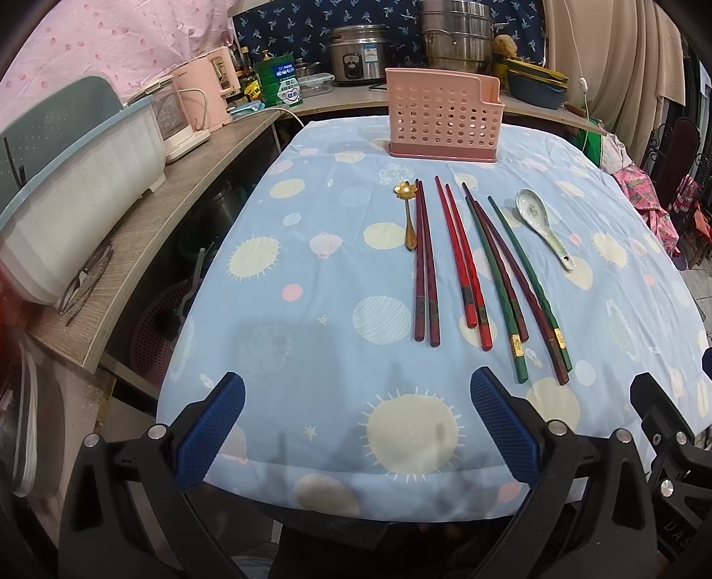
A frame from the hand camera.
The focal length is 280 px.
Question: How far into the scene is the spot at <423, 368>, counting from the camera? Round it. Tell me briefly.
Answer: Looking through the camera, the spot at <423, 368> is about 8 in away.

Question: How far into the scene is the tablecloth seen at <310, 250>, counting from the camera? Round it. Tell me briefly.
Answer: Looking through the camera, the tablecloth seen at <310, 250> is about 11 in away.

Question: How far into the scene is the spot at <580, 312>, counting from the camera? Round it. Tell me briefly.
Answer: Looking through the camera, the spot at <580, 312> is about 8 in away.

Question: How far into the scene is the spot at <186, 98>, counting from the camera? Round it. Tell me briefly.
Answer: Looking through the camera, the spot at <186, 98> is about 19 in away.

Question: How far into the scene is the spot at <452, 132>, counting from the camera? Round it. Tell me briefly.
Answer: Looking through the camera, the spot at <452, 132> is about 14 in away.

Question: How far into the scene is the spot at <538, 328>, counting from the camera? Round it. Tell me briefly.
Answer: Looking through the camera, the spot at <538, 328> is about 8 in away.

